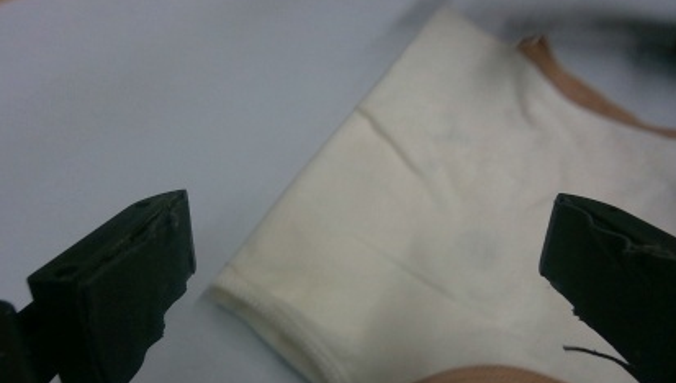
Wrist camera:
From the point at (457,287), how far is the point at (166,102) (metres)? Return JSON.
=> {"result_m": 0.191}
Which one is more distant from the lens: the point at (18,46) or the point at (17,153)? Return JSON.
=> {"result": "point at (18,46)"}
If you stretched a string from the point at (167,267) straight to the point at (18,46), how long would it be (metres)? Return JSON.
=> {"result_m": 0.254}
what is distance of the point at (334,30) to the camera
I need it in metres. Return JSON.
=> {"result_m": 0.277}
